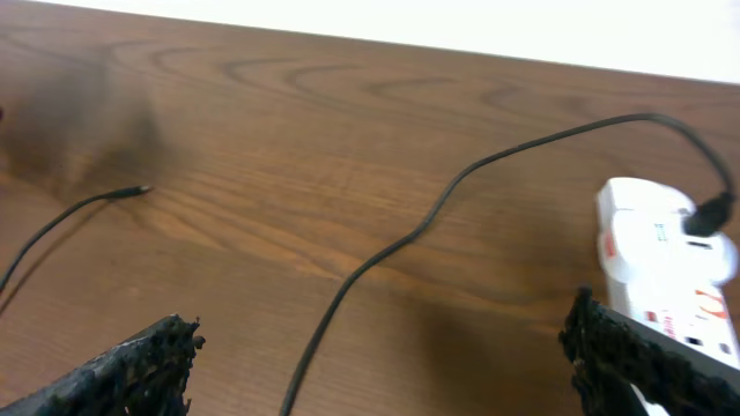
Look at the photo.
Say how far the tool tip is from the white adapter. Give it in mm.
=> 240 millimetres
